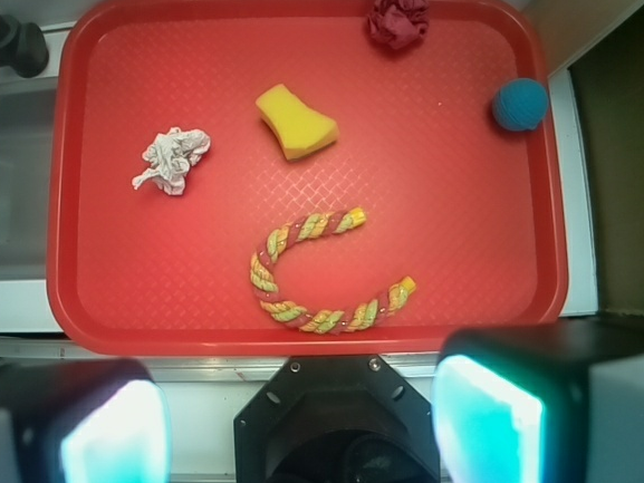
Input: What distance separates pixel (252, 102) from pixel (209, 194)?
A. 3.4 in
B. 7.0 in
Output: A
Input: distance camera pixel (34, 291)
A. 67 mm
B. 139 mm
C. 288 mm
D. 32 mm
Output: C
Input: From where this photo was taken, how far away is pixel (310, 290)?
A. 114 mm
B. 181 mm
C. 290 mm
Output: C
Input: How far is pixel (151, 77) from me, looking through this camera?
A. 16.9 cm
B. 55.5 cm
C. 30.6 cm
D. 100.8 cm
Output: C
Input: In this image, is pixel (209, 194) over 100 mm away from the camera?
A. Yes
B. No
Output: A
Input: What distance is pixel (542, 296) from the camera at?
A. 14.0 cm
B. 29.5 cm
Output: B
